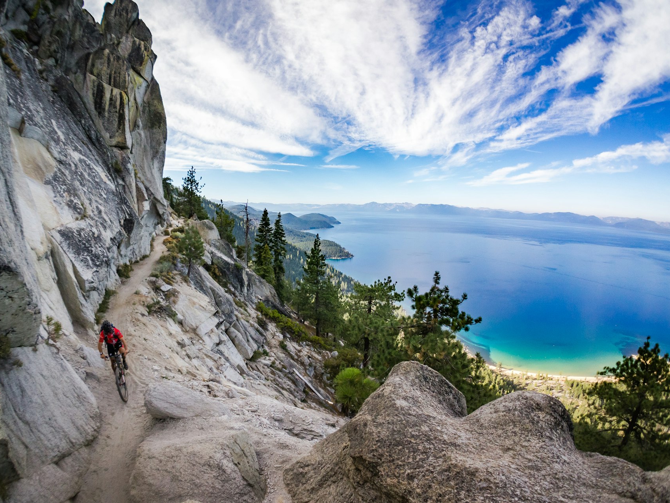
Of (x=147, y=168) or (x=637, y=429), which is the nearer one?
(x=637, y=429)

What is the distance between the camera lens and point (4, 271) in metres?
6.08

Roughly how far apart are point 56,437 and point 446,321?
49.4 ft

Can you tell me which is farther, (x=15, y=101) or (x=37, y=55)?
(x=37, y=55)

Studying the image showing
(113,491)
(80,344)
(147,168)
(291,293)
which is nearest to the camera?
(113,491)

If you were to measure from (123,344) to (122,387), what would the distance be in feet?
4.43

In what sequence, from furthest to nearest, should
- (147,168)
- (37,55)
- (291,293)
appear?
1. (291,293)
2. (147,168)
3. (37,55)

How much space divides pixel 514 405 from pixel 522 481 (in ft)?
7.25

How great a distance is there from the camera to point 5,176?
22.9 ft

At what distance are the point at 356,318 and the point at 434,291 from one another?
367 inches

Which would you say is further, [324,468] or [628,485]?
[324,468]

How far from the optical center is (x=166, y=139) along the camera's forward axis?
33.8 metres

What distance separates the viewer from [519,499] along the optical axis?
451 centimetres

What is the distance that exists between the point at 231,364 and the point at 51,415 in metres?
12.0

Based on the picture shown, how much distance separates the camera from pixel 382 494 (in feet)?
17.3

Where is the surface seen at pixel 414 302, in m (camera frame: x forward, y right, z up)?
(16.82, 4.47, -2.96)

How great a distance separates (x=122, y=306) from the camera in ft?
48.9

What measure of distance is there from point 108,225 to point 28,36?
13.5 metres

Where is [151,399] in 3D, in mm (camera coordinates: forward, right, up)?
(8413, -5605, -4499)

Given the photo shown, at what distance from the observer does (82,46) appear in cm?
2042

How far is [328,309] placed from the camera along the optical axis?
40184 millimetres

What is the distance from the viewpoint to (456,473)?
4883 millimetres

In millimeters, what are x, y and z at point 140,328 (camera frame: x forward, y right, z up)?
(14014, -9915, -3928)
